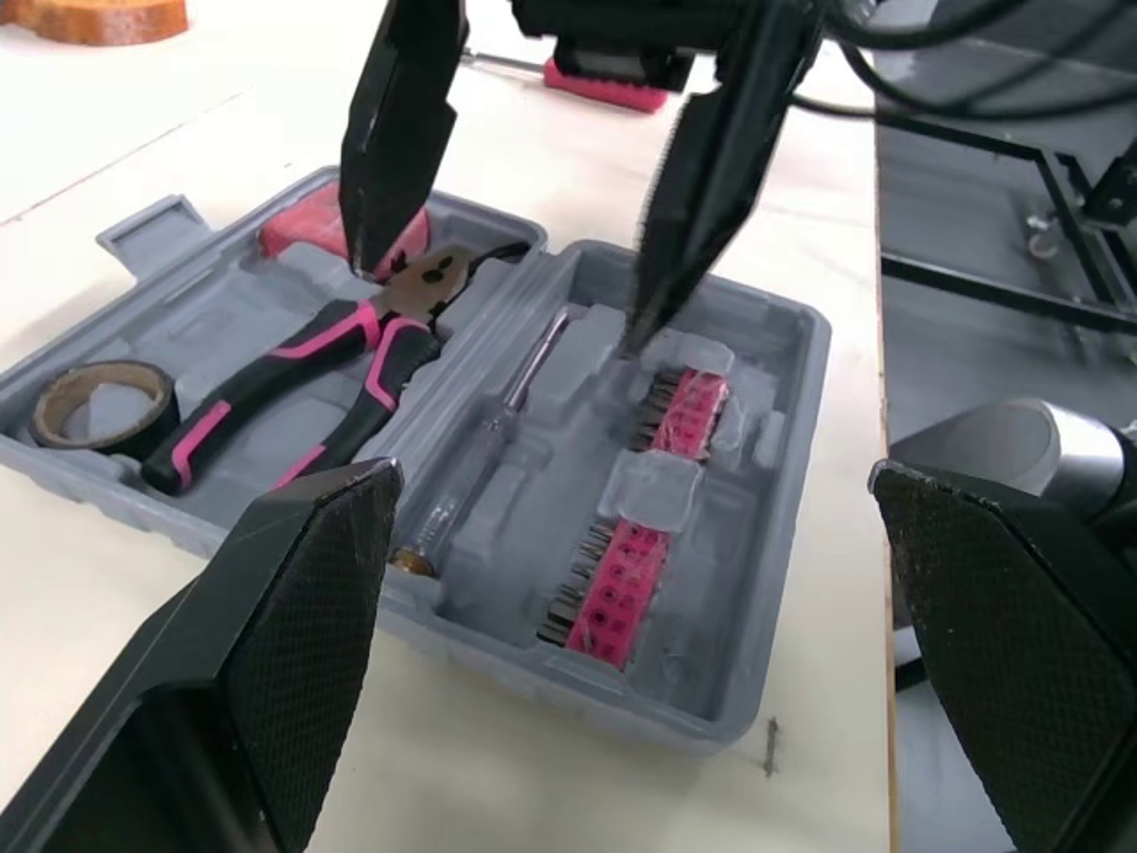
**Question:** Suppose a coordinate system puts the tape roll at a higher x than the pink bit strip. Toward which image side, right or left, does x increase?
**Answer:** left

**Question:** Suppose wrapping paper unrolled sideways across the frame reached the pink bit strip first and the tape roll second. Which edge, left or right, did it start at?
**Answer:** right

